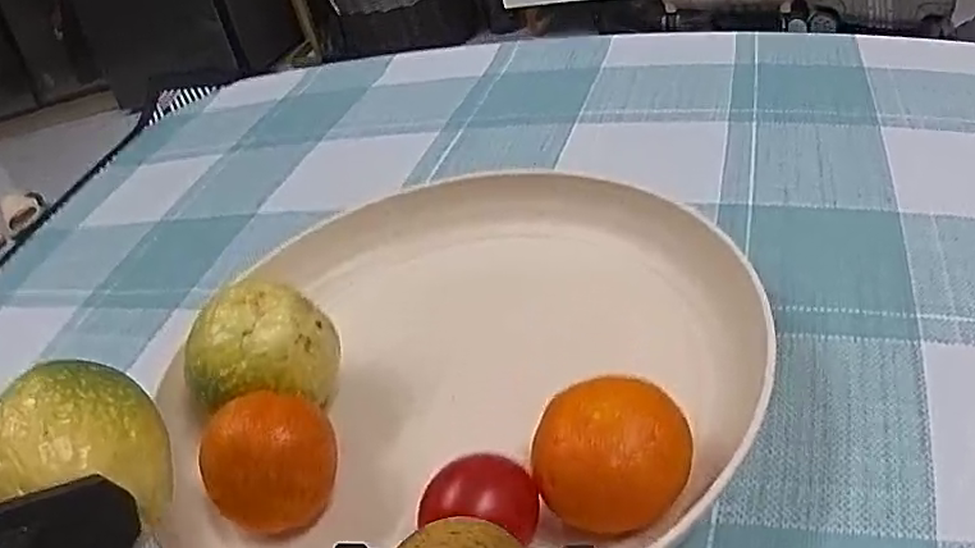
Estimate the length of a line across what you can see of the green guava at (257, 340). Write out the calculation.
True size ≈ 4.8 cm
Endpoints: (184, 345), (338, 336)
Size in pixels = √((338 - 184)² + (345 - 336)²) = 154 px
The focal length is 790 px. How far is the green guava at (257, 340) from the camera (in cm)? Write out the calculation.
Distance from the camera = focal length × true size / size in pixels = 790 × 4.8 / 154 = 24.6 cm
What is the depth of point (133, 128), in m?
2.005
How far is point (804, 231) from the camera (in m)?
0.270
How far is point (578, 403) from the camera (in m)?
0.189
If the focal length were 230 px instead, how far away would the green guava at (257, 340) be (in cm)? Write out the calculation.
Distance from the camera = focal length × true size / size in pixels = 230 × 4.8 / 154 = 7.2 cm
